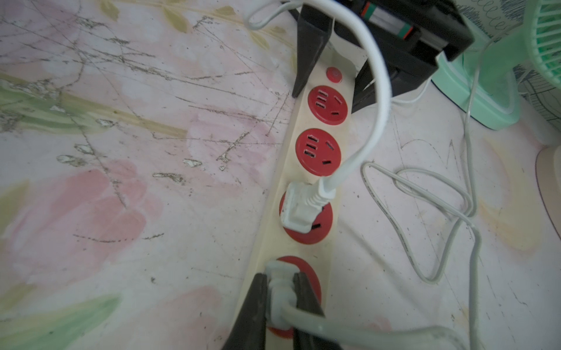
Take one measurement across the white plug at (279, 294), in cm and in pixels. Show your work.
Real size ≈ 1.2 cm
Edges: (267, 294), (296, 296)
Size in pixels = √((296 - 267)² + (296 - 294)²) = 29 px
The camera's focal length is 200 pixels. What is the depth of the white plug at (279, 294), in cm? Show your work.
Depth = focal length × real size / size in pixels = 200 × 1.2 / 29 = 8.3 cm
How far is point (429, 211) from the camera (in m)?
0.21
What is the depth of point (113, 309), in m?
0.11
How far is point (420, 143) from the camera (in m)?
0.24
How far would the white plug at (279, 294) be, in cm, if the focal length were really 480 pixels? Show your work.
Depth = focal length × real size / size in pixels = 480 × 1.2 / 29 = 19.9 cm
